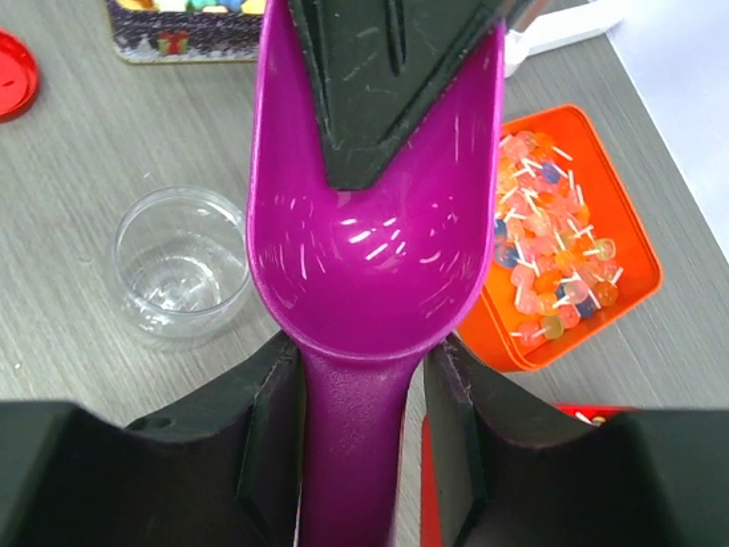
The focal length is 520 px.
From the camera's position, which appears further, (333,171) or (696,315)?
(696,315)

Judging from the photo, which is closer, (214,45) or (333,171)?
(333,171)

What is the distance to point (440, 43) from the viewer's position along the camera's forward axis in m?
0.118

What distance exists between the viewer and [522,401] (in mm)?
88

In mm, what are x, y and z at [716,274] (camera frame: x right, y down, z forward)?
(393, 1, 565)

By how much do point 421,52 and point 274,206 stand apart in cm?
5.0

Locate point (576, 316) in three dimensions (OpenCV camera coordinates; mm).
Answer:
(191, 39, 463)

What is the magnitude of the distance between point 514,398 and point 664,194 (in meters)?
0.573

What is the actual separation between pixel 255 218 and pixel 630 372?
474 mm

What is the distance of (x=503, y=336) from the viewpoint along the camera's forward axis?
378mm

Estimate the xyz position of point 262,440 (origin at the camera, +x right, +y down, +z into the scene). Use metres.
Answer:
(-0.016, 0.026, 0.083)

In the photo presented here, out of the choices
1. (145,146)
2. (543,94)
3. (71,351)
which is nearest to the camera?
(71,351)

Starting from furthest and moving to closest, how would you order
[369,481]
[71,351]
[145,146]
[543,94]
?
[543,94] > [145,146] > [71,351] > [369,481]

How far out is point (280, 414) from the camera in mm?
98

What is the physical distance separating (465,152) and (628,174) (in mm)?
493

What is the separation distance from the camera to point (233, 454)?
0.068 metres

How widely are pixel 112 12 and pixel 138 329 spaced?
20.3 centimetres

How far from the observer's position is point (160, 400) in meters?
0.334

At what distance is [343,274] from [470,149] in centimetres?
4.6

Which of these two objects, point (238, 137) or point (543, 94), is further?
point (543, 94)

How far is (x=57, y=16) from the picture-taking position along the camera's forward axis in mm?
363

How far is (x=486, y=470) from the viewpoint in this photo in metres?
0.070

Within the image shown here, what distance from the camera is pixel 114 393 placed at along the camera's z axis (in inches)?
12.82
